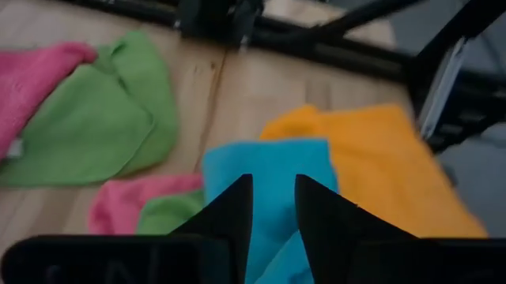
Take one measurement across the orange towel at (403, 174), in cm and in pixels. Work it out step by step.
Physical span ≈ 28.9 cm
Opposite edges: (306, 106), (485, 231)
Span in pixels = sqrt((485 - 306)^2 + (231 - 106)^2) = 218 px
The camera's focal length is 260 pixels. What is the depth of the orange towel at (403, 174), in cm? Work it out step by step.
Depth = focal length * physical span / span in pixels = 260 * 28.9 / 218 = 34.5 cm
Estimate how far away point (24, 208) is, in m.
0.252
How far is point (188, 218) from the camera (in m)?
0.241
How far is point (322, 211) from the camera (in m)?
0.078
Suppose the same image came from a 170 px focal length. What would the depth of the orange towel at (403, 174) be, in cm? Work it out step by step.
Depth = focal length * physical span / span in pixels = 170 * 28.9 / 218 = 22.5 cm
